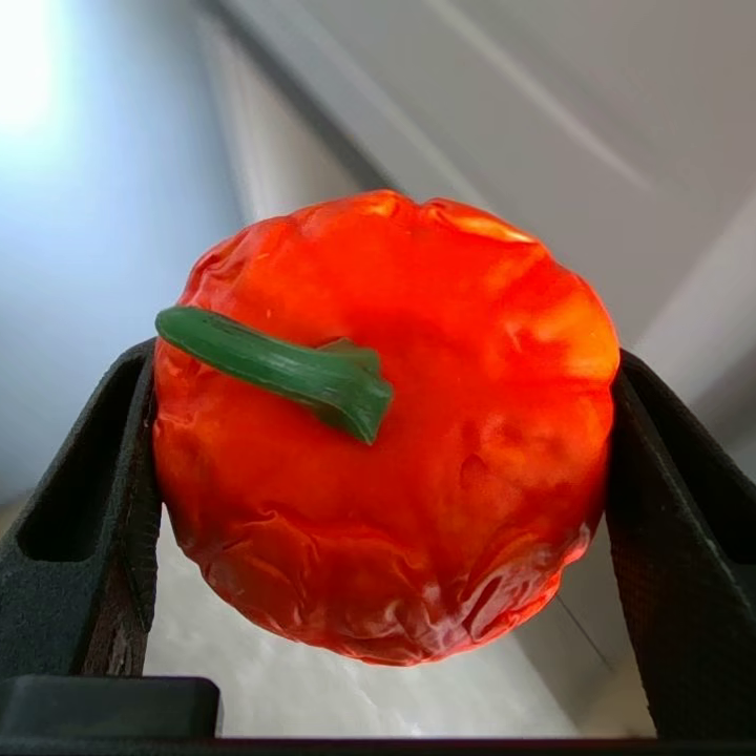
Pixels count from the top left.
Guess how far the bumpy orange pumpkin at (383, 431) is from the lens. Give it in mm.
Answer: 86
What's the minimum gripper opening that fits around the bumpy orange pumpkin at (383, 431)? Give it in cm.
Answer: 6.2
